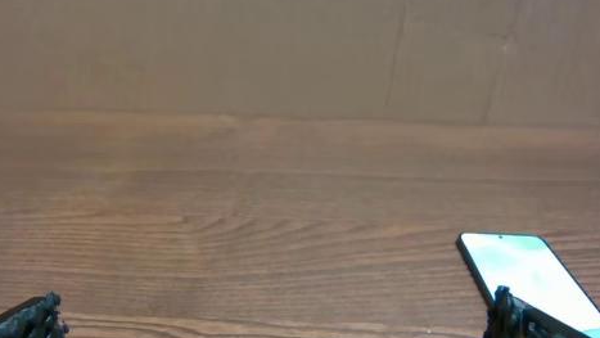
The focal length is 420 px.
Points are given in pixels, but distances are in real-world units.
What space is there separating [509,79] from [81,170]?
0.579 meters

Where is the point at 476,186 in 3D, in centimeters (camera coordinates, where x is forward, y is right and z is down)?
(48.1, 19.3, 2.0)

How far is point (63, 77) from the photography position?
22.78 inches

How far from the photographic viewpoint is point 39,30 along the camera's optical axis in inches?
21.48

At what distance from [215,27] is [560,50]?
47.1 cm

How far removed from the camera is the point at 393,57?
0.592 metres

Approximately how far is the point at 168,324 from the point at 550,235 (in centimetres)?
35.3

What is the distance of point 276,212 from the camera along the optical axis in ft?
1.350

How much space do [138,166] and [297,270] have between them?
0.790 ft

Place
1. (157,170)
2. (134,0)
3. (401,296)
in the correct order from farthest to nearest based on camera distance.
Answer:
(134,0), (157,170), (401,296)

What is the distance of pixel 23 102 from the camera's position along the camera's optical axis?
0.593m

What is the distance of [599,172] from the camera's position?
53.0 cm

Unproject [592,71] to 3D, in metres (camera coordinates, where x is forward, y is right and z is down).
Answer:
(0.617, 0.404, -0.135)

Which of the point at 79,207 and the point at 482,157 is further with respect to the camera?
the point at 482,157

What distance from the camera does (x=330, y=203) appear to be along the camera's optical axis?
0.432 meters

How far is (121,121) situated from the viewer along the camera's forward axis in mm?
575

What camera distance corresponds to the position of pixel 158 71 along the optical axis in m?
0.582

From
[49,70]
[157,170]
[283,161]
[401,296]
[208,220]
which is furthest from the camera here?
[49,70]

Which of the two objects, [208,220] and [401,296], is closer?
[401,296]

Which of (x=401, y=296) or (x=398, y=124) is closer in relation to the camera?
(x=401, y=296)

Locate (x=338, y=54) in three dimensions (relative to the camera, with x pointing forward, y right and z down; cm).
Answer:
(58.5, 5.1, -15.8)

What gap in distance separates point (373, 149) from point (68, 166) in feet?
1.215

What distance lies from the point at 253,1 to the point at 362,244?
1.152ft
